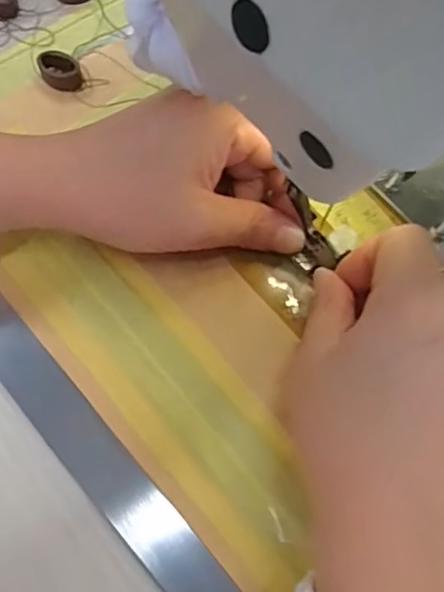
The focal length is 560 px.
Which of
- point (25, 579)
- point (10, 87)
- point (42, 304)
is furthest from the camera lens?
point (10, 87)

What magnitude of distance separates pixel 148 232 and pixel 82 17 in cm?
14.4

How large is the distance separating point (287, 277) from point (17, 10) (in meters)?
0.19

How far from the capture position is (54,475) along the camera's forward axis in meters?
0.21

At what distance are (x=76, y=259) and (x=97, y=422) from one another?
71mm

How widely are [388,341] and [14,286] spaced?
0.16 m

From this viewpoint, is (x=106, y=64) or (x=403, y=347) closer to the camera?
(x=403, y=347)

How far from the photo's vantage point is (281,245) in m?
0.24

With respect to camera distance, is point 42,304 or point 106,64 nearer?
point 42,304

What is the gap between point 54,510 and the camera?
0.690 feet

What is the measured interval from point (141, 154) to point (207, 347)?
0.263 feet

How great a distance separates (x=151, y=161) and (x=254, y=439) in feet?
0.38

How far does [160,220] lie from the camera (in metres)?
0.22

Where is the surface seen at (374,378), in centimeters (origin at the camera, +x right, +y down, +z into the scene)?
(4.7, 2.6, 17.3)

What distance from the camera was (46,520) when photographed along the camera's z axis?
8.23 inches

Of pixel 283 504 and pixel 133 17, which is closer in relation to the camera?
pixel 133 17

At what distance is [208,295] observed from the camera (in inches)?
9.58

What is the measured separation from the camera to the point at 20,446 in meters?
0.22

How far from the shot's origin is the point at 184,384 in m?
0.23

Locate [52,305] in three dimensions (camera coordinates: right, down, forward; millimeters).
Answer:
(-72, 4, 238)

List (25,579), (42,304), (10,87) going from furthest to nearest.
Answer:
(10,87) → (42,304) → (25,579)

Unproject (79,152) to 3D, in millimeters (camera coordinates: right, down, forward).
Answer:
(-54, -54, 212)

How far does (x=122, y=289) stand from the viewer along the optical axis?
239 mm
